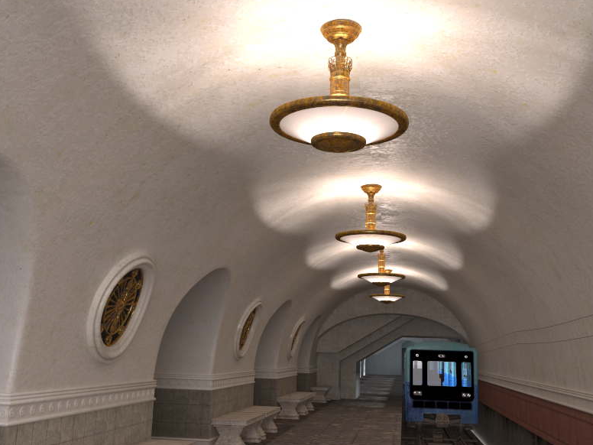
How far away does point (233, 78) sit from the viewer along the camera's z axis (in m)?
5.59

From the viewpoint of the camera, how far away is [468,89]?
5712 mm

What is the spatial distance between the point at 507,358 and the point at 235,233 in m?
8.65

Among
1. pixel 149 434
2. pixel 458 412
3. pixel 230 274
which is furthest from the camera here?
pixel 458 412

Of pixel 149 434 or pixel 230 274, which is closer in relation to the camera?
pixel 149 434

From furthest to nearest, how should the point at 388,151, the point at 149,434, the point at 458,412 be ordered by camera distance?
the point at 458,412, the point at 149,434, the point at 388,151

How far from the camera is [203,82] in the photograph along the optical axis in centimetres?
547

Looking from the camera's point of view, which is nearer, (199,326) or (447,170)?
(447,170)

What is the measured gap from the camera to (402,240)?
9.57 m

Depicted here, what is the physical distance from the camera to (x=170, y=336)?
1160 centimetres

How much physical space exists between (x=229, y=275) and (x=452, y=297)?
10.7m

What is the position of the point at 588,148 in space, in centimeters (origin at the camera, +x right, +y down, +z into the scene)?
(234, -59, 538)

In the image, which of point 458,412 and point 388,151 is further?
point 458,412

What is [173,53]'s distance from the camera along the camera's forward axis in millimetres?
4907

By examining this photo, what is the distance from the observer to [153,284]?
317 inches

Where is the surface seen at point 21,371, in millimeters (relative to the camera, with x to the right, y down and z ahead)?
(-2307, 1252, 5728)

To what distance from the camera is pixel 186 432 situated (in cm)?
1129

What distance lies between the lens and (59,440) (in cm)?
639

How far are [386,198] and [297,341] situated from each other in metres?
9.85

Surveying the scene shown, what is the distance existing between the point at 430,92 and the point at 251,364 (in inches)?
375

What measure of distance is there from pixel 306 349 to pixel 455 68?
733 inches

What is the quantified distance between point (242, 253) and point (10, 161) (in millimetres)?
5920

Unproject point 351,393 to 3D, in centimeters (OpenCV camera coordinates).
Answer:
(207, 645, 2557)
